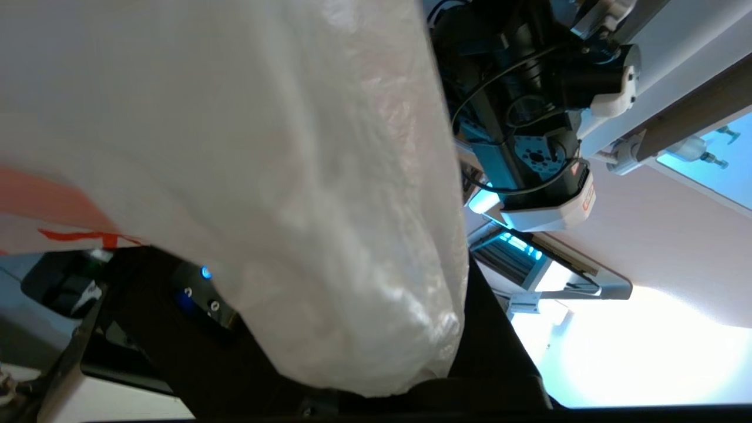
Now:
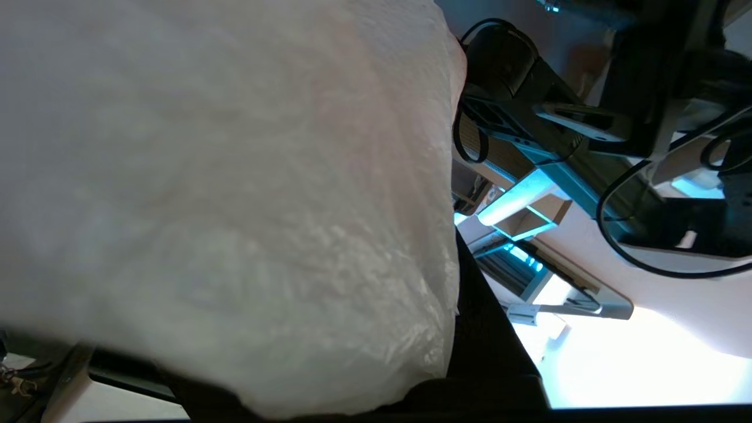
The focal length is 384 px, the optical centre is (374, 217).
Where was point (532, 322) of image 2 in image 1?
[535, 310]
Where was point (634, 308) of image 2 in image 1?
[633, 287]
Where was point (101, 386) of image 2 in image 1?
[94, 382]
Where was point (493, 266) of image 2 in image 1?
[492, 257]
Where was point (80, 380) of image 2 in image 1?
[73, 378]
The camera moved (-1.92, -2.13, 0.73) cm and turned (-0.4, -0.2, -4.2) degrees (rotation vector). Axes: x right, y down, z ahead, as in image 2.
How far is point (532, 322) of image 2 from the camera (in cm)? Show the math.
In image 1: (535, 310)
Lens distortion: small
With the camera's turn undone = (535, 310) rotated by (0.4, 0.2, 4.2) degrees = (529, 319)
Shift in x = 529 - 532 = -3 px, too small to triangulate
Depth by eye: about 258.7 cm
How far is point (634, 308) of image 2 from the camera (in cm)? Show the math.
In image 1: (633, 287)
Lens distortion: small
With the camera's turn undone = (633, 287) rotated by (0.4, 0.2, 4.2) degrees = (629, 303)
Shift in x = 629 - 634 = -5 px, too small to triangulate
Depth by eye: about 174.6 cm
